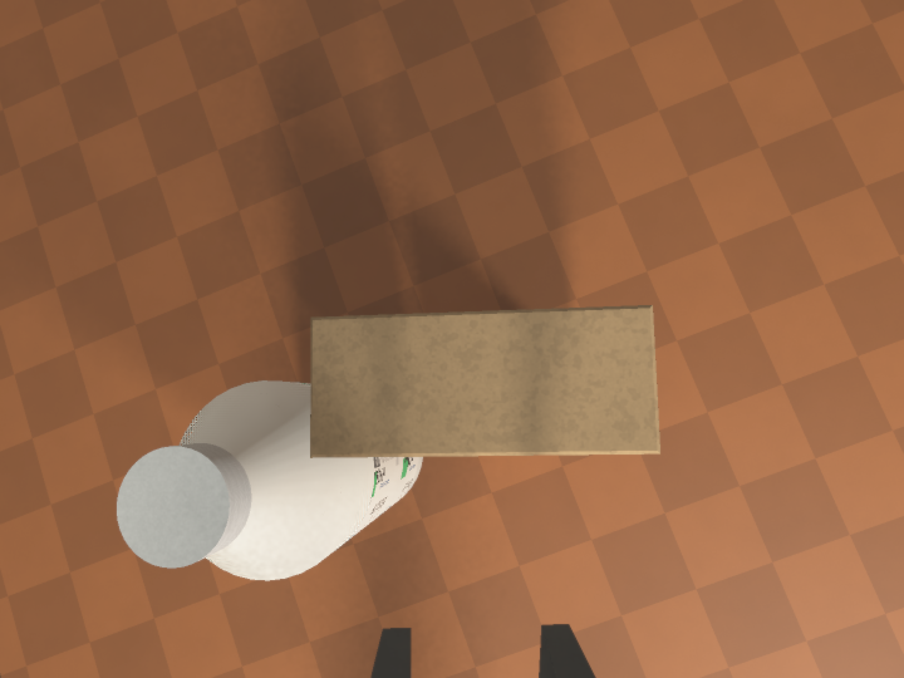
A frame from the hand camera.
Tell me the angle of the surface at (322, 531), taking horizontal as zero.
roughly 62°
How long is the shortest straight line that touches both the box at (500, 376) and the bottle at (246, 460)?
roughly 0.009 m
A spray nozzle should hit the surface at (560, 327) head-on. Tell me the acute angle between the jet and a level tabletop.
roughly 90°
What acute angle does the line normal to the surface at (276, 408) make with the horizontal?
roughly 28°
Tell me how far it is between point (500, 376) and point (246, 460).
roughly 0.084 m
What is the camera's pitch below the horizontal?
roughly 81°
